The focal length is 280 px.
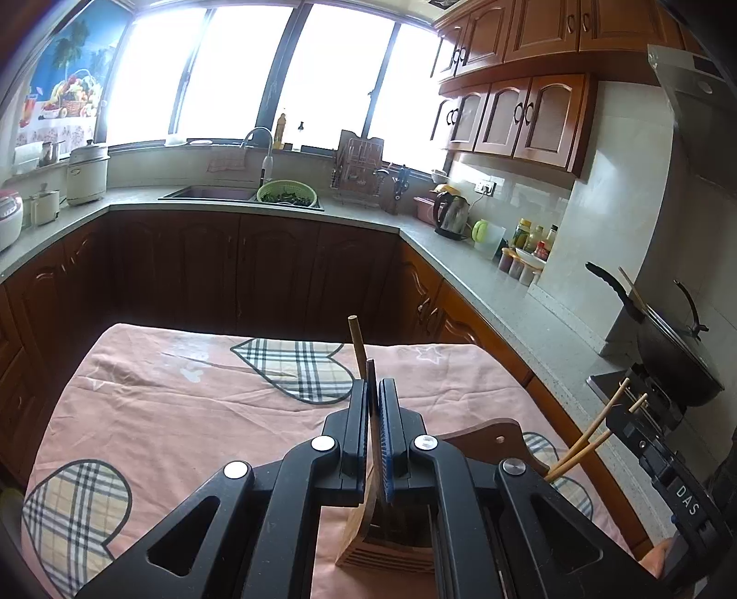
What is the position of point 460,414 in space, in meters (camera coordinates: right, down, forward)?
(0.115, 0.127, 0.347)

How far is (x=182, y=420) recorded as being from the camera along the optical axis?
26.1cm

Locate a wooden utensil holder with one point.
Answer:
(396, 544)

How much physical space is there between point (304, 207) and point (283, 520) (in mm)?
1371

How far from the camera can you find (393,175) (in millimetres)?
1618

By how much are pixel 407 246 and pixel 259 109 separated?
51.87 inches

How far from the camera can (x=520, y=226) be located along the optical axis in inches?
45.90

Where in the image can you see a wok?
(668, 355)

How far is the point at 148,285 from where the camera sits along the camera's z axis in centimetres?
108.5

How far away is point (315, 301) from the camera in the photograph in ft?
4.492

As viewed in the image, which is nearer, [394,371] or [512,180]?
[394,371]

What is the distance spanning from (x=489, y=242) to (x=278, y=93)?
1.531m

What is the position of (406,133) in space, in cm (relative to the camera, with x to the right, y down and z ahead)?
(23.0, -123.7, 164.4)

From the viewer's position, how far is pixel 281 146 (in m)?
1.436

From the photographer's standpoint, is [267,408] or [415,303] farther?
[415,303]

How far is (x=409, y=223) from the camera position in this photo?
148.5cm

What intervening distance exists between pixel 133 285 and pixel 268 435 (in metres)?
1.357

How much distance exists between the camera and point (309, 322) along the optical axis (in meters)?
1.421

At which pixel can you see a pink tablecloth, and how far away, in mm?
(194, 396), 296 mm

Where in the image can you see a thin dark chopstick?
[372, 383]

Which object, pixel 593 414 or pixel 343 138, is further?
pixel 343 138
